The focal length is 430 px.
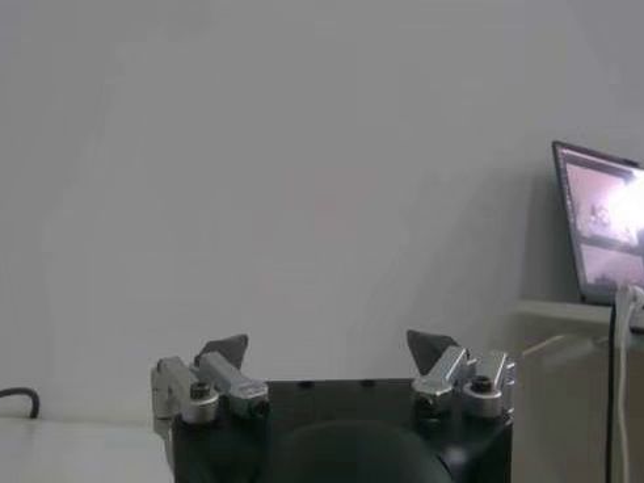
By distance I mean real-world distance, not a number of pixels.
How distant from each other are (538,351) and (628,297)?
7.02 inches

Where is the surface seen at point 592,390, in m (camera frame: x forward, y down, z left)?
(0.536, 0.186, -0.338)

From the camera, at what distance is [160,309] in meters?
0.539

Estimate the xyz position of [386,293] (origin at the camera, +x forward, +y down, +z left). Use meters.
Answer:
(0.627, 0.075, -0.093)

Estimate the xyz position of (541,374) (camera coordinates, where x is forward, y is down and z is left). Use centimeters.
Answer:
(59.8, 18.5, -30.5)

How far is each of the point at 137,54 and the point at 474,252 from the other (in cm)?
55.5

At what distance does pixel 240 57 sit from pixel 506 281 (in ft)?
1.713

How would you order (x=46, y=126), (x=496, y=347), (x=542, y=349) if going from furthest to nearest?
(x=496, y=347) > (x=542, y=349) > (x=46, y=126)

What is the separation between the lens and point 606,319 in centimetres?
47.8

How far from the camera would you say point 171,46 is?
57.1cm

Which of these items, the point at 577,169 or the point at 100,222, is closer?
the point at 100,222

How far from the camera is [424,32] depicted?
685 mm

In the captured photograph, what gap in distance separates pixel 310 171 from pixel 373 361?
0.283 meters

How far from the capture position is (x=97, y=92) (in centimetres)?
54.2

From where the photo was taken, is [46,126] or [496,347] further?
[496,347]

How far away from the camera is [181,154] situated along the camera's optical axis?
564 mm

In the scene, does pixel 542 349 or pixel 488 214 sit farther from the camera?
pixel 488 214

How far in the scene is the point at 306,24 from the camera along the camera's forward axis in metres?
0.628

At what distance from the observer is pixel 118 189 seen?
540 millimetres

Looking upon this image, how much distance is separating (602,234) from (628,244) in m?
0.049

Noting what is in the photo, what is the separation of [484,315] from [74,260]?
0.580m

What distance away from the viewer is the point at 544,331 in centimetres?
61.0

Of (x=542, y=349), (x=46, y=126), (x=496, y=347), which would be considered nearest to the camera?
(x=46, y=126)
